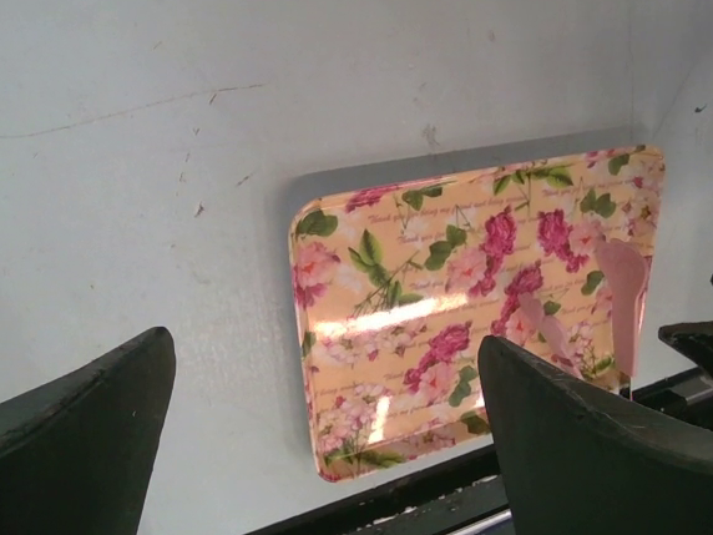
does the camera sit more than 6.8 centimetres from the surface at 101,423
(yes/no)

Yes

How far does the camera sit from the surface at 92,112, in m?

0.269 metres

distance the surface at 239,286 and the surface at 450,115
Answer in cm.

17.2 centimetres

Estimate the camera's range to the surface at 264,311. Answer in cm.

33.9 centimetres

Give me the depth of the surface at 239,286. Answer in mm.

327 millimetres

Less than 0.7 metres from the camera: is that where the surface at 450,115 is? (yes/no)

Yes

